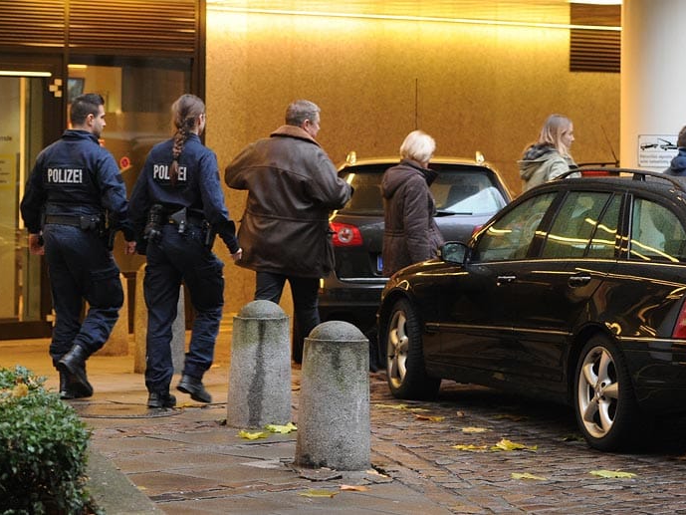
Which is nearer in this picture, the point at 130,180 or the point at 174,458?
the point at 174,458

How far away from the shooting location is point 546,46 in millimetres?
26344

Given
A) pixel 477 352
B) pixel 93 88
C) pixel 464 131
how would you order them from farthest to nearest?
pixel 464 131 → pixel 93 88 → pixel 477 352

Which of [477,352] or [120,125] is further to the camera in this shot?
[120,125]

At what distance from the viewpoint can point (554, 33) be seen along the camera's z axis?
26413 mm

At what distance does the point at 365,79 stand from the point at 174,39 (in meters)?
3.27

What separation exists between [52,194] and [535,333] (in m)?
3.24

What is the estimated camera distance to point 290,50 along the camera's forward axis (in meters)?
24.6

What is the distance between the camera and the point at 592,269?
12673 mm

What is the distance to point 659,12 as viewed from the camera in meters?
20.0

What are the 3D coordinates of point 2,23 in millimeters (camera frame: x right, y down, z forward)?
(-3016, -2073, 20943)

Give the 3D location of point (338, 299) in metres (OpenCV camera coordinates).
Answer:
(-0.04, 0.31, 17.67)

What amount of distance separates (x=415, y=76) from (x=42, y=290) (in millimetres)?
5799

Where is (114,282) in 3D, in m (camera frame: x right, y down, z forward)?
(-1.42, 0.15, 14.63)

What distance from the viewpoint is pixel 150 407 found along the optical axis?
47.1ft

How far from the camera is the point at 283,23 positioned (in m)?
24.4

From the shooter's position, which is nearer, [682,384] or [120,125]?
[682,384]

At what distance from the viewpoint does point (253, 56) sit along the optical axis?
79.5 feet

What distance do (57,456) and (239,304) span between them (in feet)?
56.3

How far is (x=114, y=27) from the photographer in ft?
72.0

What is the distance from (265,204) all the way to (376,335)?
3.19 meters

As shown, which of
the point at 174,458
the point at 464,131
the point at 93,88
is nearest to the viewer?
the point at 174,458

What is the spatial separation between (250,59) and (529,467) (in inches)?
507
